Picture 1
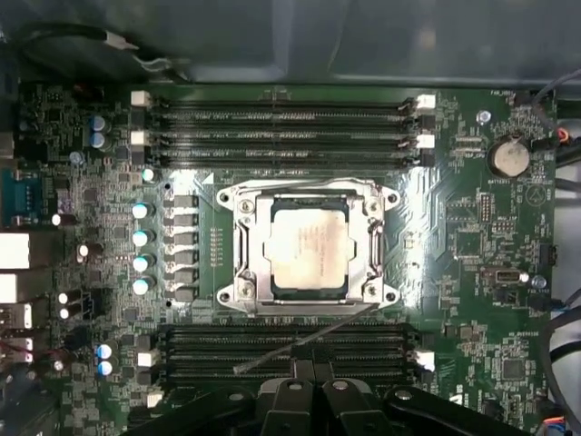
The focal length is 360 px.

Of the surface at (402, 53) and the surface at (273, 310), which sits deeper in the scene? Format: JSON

{"result": "surface at (273, 310)"}

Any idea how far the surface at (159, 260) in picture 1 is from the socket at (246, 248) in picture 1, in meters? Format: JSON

{"result_m": 0.051}

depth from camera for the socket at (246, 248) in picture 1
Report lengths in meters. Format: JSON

{"result_m": 0.201}

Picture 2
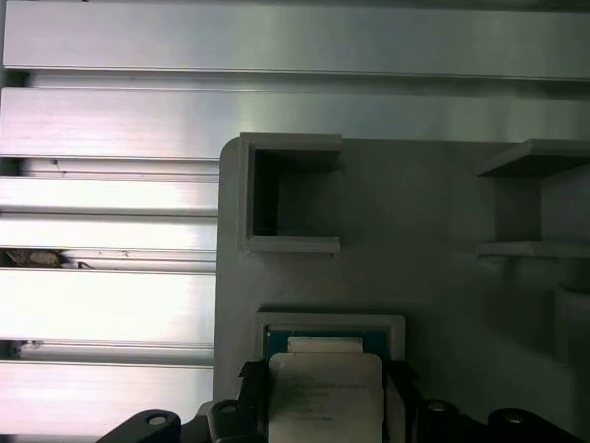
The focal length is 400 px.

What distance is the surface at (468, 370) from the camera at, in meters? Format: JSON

{"result_m": 0.160}

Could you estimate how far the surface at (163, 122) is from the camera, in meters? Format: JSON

{"result_m": 0.174}

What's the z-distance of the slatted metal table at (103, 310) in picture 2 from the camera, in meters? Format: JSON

{"result_m": 0.171}

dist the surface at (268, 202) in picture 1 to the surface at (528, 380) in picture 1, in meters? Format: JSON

{"result_m": 0.189}

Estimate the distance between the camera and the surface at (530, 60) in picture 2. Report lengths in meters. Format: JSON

{"result_m": 0.171}

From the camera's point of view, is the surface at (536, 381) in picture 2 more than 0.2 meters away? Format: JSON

{"result": false}

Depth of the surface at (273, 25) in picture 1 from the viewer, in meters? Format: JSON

{"result_m": 0.147}

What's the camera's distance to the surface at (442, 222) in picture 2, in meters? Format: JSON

{"result_m": 0.163}

